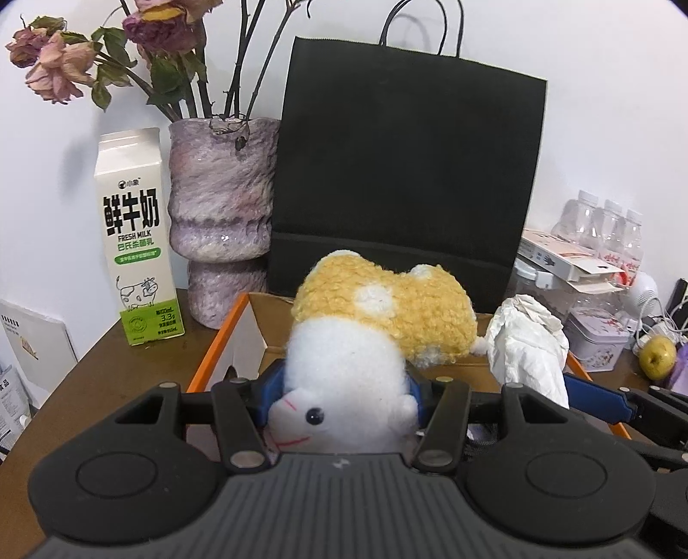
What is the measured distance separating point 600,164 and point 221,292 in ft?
1.84

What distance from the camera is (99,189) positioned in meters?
0.23

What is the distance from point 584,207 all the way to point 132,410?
0.51 meters

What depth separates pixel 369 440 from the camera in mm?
102

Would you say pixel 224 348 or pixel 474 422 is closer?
pixel 474 422

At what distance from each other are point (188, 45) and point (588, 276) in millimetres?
440

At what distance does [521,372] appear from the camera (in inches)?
5.64

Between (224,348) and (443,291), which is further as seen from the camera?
(224,348)

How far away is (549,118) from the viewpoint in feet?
1.08

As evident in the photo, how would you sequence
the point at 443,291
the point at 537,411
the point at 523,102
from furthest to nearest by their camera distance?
1. the point at 523,102
2. the point at 443,291
3. the point at 537,411

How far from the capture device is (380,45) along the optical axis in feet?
0.78

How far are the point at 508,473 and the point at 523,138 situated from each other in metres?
0.30

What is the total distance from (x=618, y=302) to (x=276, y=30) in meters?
0.65

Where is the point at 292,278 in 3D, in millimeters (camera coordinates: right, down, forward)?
(-52, -8, 328)

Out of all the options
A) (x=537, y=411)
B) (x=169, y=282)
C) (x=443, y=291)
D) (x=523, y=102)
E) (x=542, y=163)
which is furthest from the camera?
(x=542, y=163)

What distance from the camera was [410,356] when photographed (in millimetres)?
142

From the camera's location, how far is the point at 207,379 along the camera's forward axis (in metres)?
0.20

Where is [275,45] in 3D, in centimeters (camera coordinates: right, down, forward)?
(-8.3, -29.9, 30.9)

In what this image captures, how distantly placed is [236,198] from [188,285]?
144 mm

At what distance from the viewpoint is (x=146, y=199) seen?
260 millimetres

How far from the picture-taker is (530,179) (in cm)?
25.8

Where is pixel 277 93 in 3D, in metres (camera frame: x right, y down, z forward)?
(-0.082, -0.242, 0.346)

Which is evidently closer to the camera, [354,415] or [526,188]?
[354,415]
